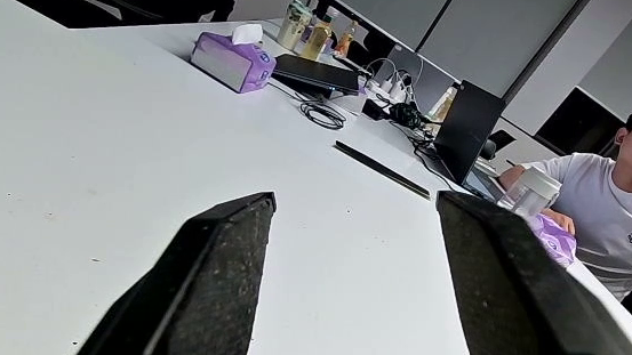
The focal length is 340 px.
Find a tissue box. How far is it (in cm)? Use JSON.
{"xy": [241, 65], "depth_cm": 53.8}
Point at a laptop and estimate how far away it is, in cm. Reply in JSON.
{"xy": [305, 75], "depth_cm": 77.5}
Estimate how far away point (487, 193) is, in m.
0.934
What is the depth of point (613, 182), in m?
1.090
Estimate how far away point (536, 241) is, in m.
0.067
